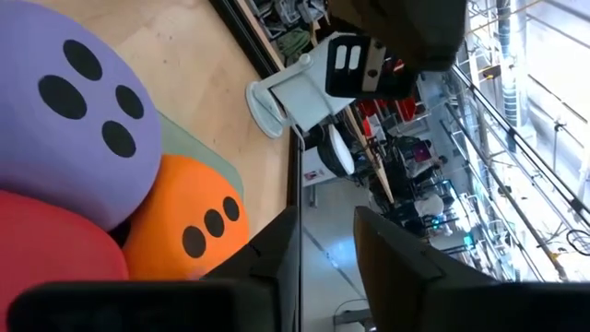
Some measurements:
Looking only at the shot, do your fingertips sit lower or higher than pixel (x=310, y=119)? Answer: lower
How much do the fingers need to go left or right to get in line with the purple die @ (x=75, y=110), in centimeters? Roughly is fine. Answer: left by 9 cm
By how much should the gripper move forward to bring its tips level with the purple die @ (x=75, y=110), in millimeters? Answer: 16 mm
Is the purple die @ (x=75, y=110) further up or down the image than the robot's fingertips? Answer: up
